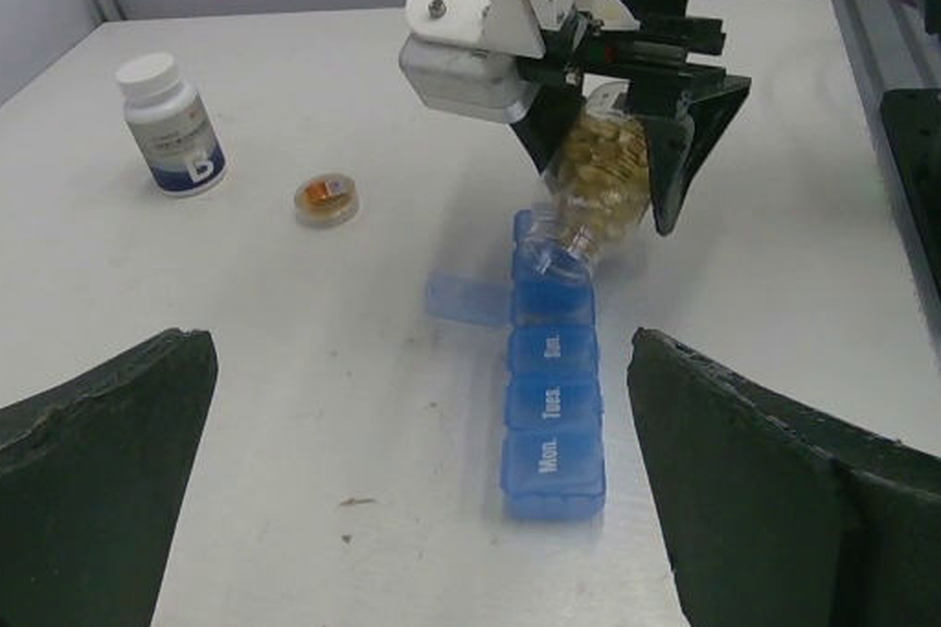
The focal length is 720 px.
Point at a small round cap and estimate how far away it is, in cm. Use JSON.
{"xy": [146, 78], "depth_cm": 44.5}
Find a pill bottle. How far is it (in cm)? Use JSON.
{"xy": [166, 114], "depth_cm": 45.7}
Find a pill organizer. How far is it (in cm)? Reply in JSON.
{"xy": [554, 451], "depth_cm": 28.0}
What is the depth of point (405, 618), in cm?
26.6
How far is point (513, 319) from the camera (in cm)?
34.1
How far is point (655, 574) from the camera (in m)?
0.26
